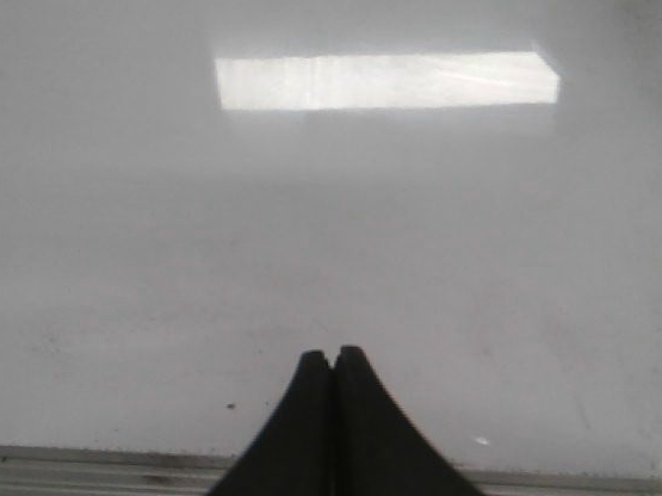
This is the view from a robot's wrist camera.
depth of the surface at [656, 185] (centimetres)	16.6
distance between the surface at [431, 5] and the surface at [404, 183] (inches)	2.2
